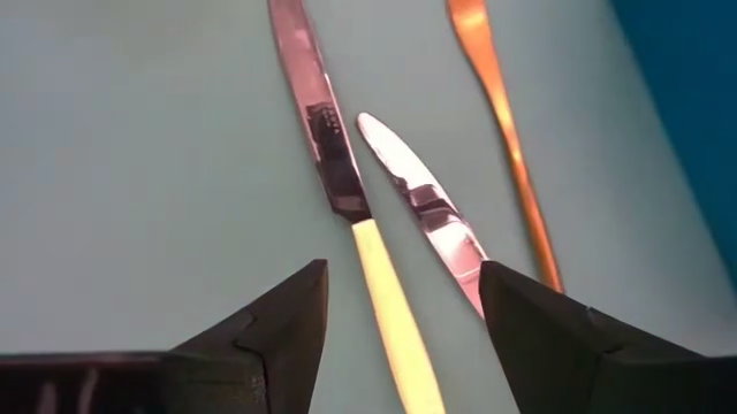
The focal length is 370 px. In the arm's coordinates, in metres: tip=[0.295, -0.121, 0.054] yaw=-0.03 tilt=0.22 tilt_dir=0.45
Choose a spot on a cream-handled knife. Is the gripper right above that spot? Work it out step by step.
Cream-handled knife: pixel (369, 242)
Spot straight below the gripper: (374, 230)
Offset right in the picture ≈ -0.003 m
Offset up in the picture ≈ -0.005 m
Picture right, in the arm's axes = (cos(yaw), sin(yaw)) = (cos(-0.03), sin(-0.03)) = (1.000, -0.030)
Picture up, in the arm's axes = (-sin(yaw), cos(yaw)) = (0.030, 1.000)
Move = offset right × picture right + offset up × picture up = -0.003 × (1.000, -0.030) + (-0.005) × (0.030, 1.000) = (-0.003, -0.005) m
New position = tip + move = (0.295, -0.121) + (-0.003, -0.005) = (0.292, -0.126) m
Distance to move = √((-0.003)² + (-0.005)²) = 0.006 m
Lined up (within 0.02 m)? 0.006 < 0.02, so yes
